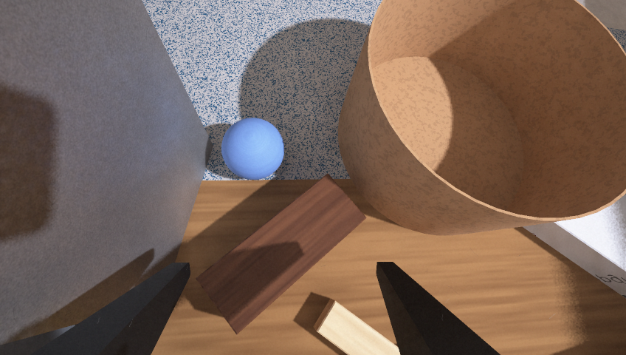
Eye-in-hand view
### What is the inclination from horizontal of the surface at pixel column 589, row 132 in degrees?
88

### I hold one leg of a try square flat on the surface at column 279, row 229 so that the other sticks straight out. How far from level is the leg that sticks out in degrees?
90

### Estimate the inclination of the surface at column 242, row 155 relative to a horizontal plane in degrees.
37

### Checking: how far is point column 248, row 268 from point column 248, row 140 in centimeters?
8

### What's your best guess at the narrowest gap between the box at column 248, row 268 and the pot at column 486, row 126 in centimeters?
2

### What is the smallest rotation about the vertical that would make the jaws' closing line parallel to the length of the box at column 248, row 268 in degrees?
40

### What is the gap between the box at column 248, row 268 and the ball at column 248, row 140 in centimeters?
3

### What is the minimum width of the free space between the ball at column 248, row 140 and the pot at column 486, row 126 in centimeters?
4

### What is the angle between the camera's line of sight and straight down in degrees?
19

